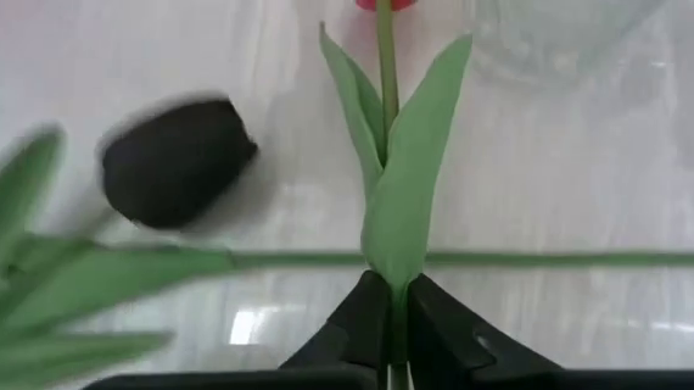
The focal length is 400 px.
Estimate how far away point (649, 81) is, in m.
0.14
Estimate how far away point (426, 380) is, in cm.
7.7
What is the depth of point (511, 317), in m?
0.12
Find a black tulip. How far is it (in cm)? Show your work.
Pixel: (175, 159)
Endpoints: (109, 199), (245, 131)
Apparent size = sqrt((245 - 109)^2 + (199 - 131)^2) = 152 px
Actual size ≈ 4.1 cm
Depth = focal length * actual size / apparent size = 400 * 4.1 / 152 = 10.8 cm
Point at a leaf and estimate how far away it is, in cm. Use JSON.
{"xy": [10, 372], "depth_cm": 10.9}
